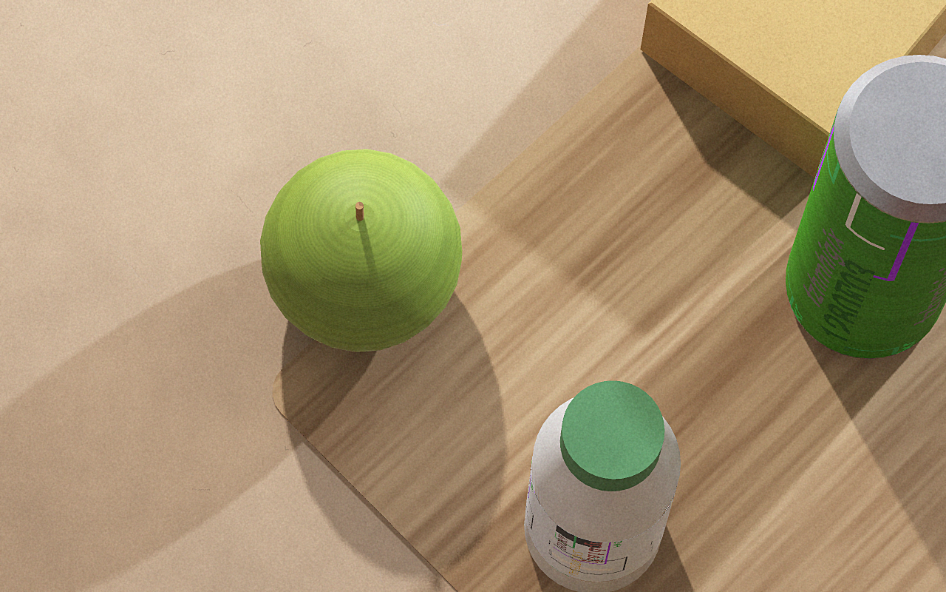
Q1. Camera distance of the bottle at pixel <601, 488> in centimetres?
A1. About 92.2cm

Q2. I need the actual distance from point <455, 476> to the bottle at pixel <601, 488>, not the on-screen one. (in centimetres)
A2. About 10.9cm

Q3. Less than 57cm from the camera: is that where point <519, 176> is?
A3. No

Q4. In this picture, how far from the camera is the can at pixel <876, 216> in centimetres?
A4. About 92.1cm

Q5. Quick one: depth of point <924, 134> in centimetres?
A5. About 92.0cm

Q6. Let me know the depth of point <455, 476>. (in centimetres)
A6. About 102.2cm

